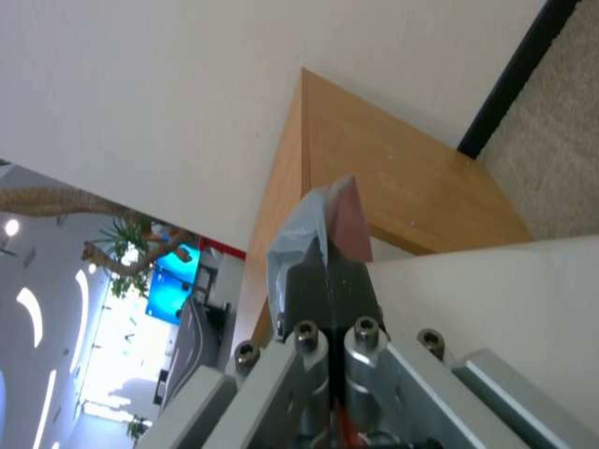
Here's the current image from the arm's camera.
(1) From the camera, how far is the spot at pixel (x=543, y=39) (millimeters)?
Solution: Depth: 580 millimeters.
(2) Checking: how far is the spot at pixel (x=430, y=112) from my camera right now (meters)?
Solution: The camera is 0.649 meters from the spot at pixel (x=430, y=112).
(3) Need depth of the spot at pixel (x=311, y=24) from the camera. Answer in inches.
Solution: Looks like 22.2 inches.
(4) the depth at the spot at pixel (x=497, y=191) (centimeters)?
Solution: Estimated at 60.0 centimeters.
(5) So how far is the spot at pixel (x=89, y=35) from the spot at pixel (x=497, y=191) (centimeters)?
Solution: The distance is about 81.8 centimeters.
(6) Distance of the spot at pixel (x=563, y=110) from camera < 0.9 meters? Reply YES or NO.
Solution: YES.
